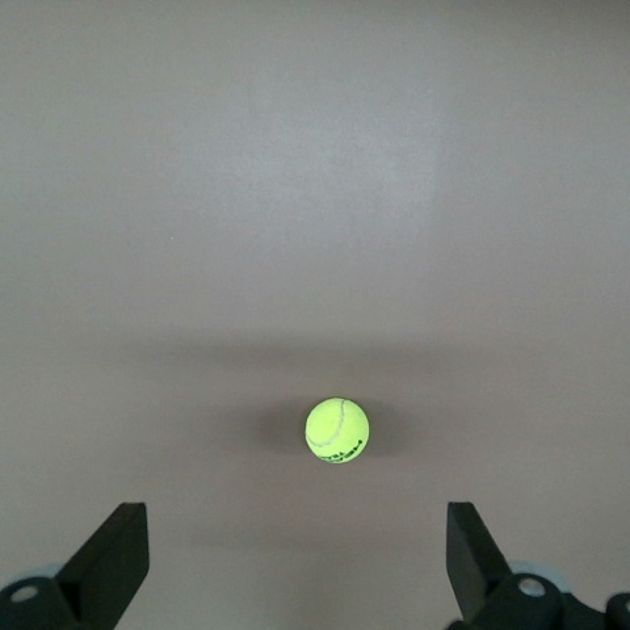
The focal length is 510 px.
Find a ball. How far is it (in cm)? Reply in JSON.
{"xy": [337, 429], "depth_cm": 54.1}
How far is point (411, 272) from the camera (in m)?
0.551
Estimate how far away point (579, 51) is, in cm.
51.4
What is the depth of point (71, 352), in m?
0.561
